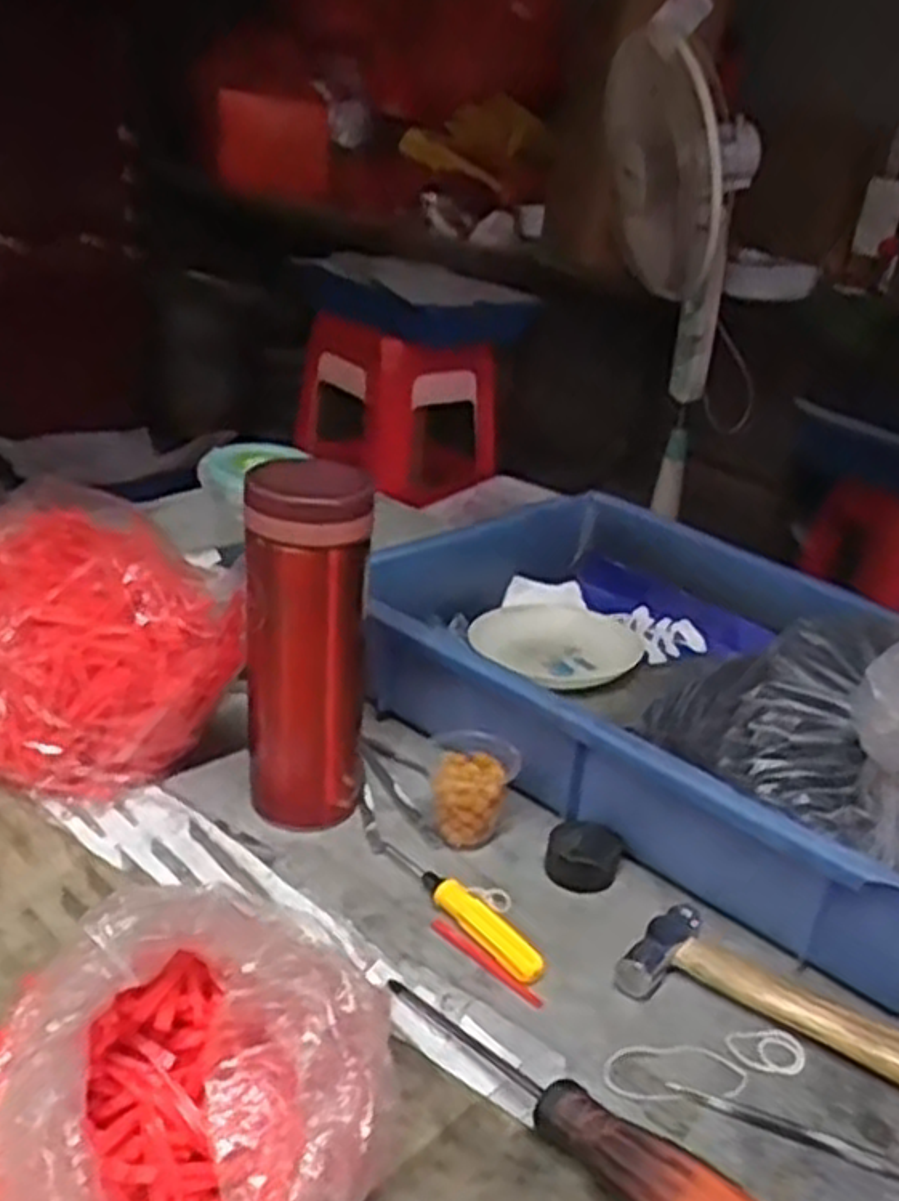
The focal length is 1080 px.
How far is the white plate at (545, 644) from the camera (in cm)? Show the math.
Opposite edges: (471, 621), (632, 670)
Real size parallel to the image plane ≈ 12.0 cm
Size in the image = √((632 − 471)² + (670 − 621)²) = 168 px
Depth = focal length × real size ÷ size in the image = 1080 × 12.0 ÷ 168 = 77.1 cm
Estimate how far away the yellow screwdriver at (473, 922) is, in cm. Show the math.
Opposite edges: (385, 841), (537, 983)
Real size parallel to the image plane ≈ 10.4 cm
Size in the image = √((537 − 385)² + (983 − 841)²) = 208 px
Depth = focal length × real size ÷ size in the image = 1080 × 10.4 ÷ 208 = 54.0 cm
